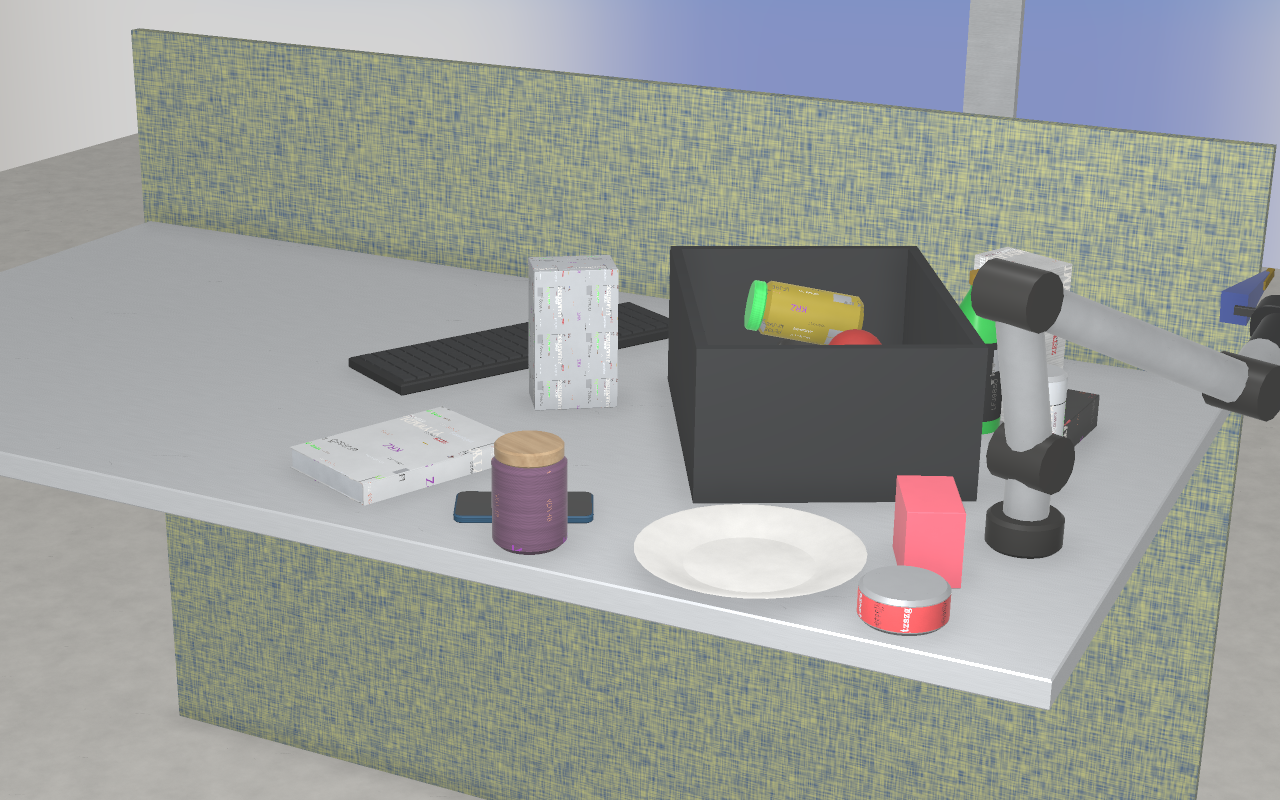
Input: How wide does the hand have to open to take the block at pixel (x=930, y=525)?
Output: approximately 0.2 ft
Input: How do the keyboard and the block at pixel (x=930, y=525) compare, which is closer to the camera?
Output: the block
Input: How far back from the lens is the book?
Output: approximately 7.0 ft
